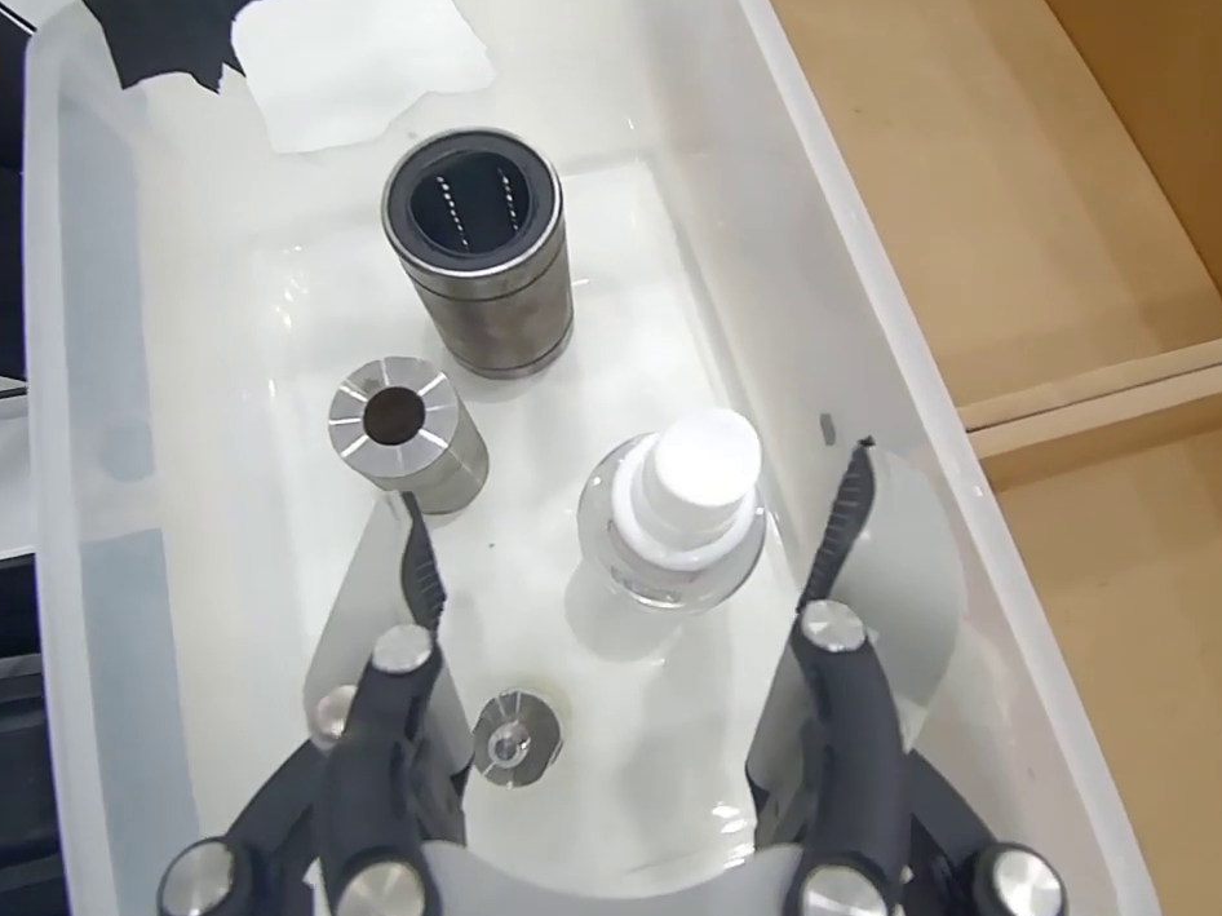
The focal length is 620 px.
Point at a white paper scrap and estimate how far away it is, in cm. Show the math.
Pixel: (364, 61)
Endpoints: (251, 93), (461, 18)
Size in pixels = sqrt((461 - 251)**2 + (93 - 18)**2) = 223 px
Actual size ~ 7.1 cm
Distance = focal length * actual size / size in pixels = 620 * 7.1 / 223 = 19.7 cm
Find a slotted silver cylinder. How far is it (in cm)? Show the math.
Pixel: (402, 430)
Endpoints: (375, 484), (452, 381)
Size in pixels = sqrt((452 - 375)**2 + (484 - 381)**2) = 129 px
Actual size ~ 3.6 cm
Distance = focal length * actual size / size in pixels = 620 * 3.6 / 129 = 17.3 cm
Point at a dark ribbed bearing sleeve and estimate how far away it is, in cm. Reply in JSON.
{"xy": [487, 261], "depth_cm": 16.9}
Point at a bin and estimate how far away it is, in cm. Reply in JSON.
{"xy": [893, 346], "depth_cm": 13.8}
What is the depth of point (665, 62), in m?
0.217
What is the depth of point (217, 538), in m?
0.212
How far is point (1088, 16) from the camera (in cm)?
27.4
